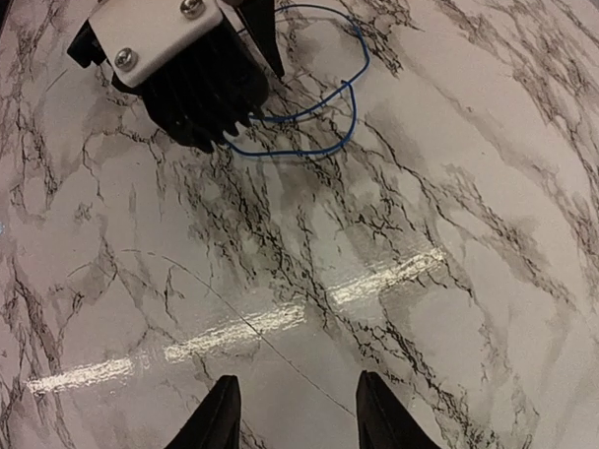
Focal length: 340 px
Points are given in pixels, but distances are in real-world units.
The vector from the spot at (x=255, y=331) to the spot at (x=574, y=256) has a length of 211 mm.
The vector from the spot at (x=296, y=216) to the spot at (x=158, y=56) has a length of 126 mm.
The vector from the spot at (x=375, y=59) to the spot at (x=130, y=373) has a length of 263 mm.
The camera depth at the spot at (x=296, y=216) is 193 mm.
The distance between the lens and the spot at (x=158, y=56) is 79 mm.
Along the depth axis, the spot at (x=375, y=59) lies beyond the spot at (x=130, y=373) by 43 mm.
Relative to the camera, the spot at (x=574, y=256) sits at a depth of 175 mm.
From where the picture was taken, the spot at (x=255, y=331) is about 178 mm away.
